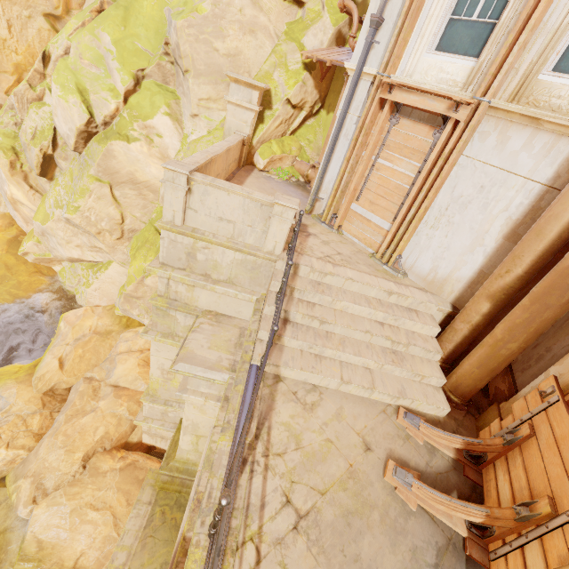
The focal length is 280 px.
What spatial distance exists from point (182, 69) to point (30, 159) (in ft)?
26.8

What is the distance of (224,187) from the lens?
17.2 feet

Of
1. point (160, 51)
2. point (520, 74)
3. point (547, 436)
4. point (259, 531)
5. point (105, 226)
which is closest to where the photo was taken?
point (259, 531)

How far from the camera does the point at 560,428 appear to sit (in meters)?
3.47

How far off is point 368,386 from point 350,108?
6487 mm

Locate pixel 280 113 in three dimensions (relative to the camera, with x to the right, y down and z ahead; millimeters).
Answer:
(-144, -6175, 10266)

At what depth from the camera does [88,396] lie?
1023cm

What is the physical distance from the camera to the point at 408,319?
18.8 ft

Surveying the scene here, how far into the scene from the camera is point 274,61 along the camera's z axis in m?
10.2

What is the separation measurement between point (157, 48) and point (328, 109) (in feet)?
22.3

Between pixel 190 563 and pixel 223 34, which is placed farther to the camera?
pixel 223 34

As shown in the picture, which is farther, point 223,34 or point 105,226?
point 105,226

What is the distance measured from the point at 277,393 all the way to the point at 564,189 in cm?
543

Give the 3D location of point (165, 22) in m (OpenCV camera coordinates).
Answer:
(-4.47, -9.86, 10.71)

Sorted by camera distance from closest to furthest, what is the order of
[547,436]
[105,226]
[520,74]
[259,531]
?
[259,531], [547,436], [520,74], [105,226]

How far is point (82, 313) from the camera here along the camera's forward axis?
43.0 ft

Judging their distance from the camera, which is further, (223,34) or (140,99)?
(140,99)

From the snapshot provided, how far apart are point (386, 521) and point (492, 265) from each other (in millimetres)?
4897

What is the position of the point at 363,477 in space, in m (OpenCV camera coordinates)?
(1.06, 2.61, 3.84)

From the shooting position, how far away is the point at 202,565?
2.71m

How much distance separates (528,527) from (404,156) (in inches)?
257

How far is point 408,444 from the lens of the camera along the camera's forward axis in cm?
446

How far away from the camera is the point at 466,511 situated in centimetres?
355
